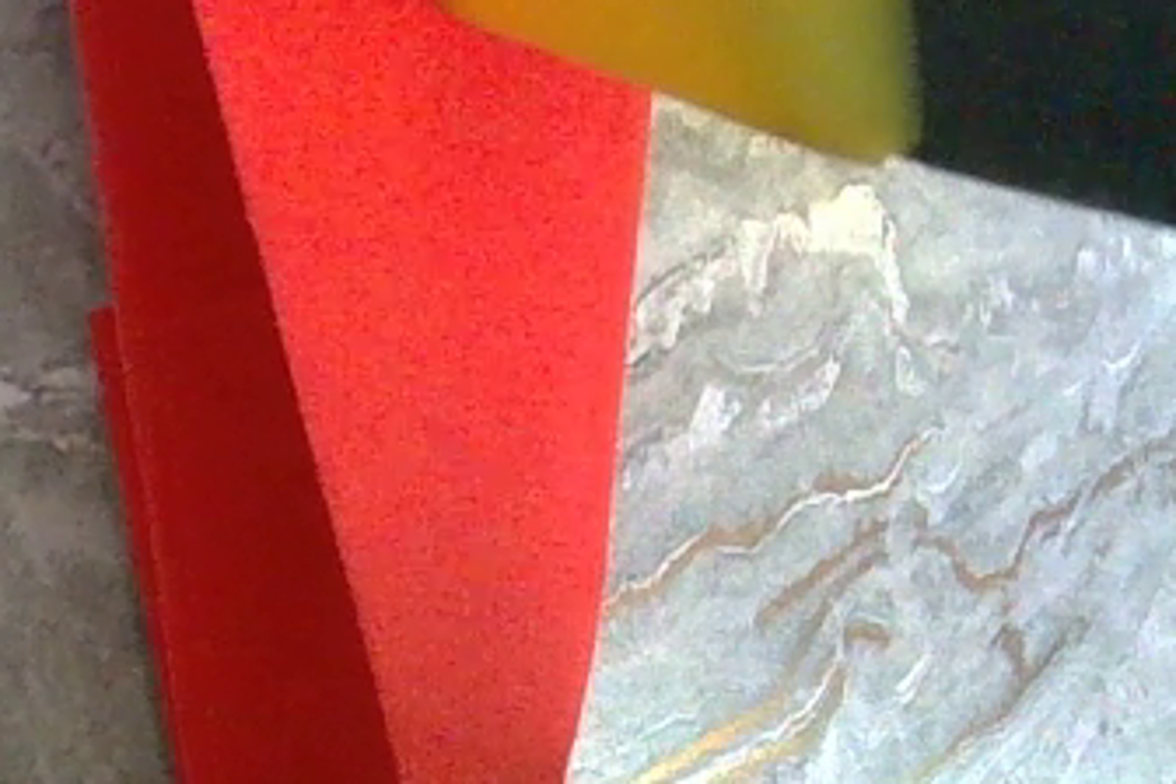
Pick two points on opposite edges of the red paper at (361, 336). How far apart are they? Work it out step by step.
Actual size ≈ 3.3 cm
Endpoints: (108, 366), (626, 306)
Apparent size = √((626 − 108)² + (366 − 306)²) = 521 px
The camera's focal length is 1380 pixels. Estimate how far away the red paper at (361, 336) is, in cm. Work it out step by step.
Distance = focal length × actual size / apparent size = 1380 × 3.3 / 521 = 8.7 cm
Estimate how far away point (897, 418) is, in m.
0.14
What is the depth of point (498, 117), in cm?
8.5
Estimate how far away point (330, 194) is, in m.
0.08
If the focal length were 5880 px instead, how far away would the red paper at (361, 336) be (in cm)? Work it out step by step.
Distance = focal length × actual size / apparent size = 5880 × 3.3 / 521 = 37.2 cm
